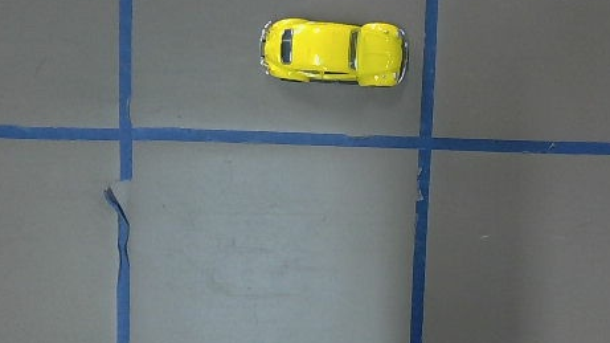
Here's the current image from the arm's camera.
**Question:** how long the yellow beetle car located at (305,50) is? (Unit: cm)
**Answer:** 11.3 centimeters

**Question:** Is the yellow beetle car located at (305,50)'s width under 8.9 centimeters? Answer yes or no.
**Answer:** yes

